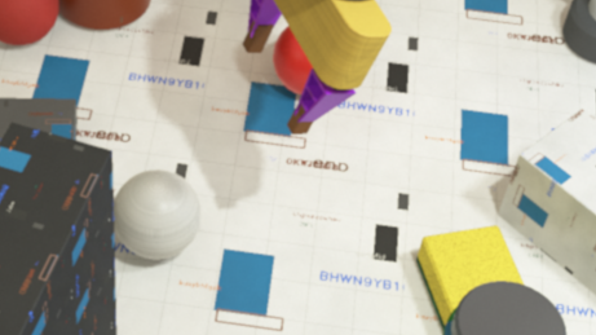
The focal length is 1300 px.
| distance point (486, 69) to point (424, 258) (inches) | 9.1 |
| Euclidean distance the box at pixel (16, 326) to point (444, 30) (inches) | 23.7 |
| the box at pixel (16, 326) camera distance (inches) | 26.6 |
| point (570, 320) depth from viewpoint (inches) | 38.7 |
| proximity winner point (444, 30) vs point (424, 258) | point (424, 258) |
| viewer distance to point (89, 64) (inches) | 43.5 |
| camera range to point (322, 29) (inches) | 32.2 |
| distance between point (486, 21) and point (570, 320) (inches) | 12.4 |
